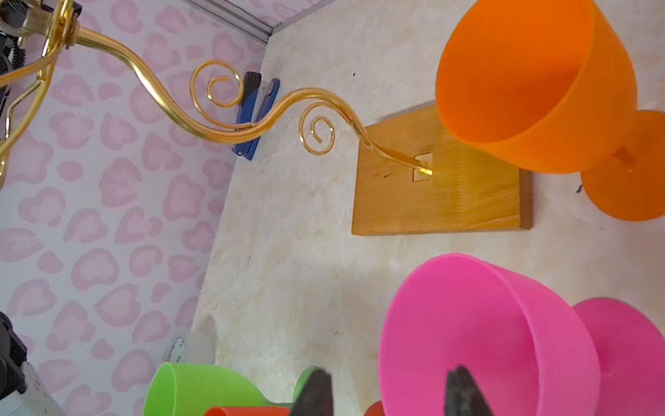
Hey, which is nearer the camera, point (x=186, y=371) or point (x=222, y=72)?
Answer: point (x=186, y=371)
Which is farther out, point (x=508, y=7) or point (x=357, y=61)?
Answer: point (x=357, y=61)
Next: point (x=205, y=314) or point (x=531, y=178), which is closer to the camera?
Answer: point (x=531, y=178)
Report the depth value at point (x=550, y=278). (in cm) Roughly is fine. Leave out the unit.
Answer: 31
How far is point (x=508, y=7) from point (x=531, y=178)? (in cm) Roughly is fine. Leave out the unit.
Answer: 17
